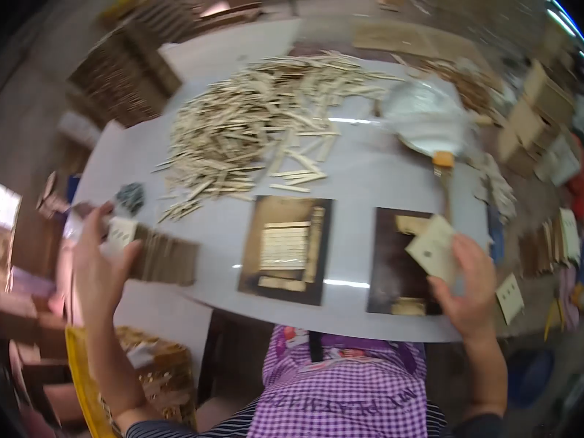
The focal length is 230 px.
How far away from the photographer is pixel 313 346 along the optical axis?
0.38 metres

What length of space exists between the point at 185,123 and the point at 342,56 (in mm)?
525

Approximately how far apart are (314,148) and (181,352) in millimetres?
716

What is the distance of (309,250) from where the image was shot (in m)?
0.39

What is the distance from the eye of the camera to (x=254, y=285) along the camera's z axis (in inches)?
15.52

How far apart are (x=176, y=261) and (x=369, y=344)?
410 millimetres

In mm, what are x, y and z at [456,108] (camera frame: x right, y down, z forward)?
(377, -257, 365)

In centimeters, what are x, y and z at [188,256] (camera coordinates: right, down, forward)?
(-20.4, 7.3, 40.6)

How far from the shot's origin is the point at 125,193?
21.49 inches

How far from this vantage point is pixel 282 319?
36.7 centimetres

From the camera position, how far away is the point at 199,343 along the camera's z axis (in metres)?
0.61

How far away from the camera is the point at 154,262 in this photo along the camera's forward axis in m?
0.32

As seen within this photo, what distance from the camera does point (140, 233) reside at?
0.29m

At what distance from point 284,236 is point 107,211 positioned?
575 millimetres

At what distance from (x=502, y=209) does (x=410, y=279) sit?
284 millimetres

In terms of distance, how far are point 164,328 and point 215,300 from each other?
18.51 inches

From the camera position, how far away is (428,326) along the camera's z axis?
1.004 feet

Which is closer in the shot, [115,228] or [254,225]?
[115,228]

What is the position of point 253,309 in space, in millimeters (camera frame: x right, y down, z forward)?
(-69, 164, 381)
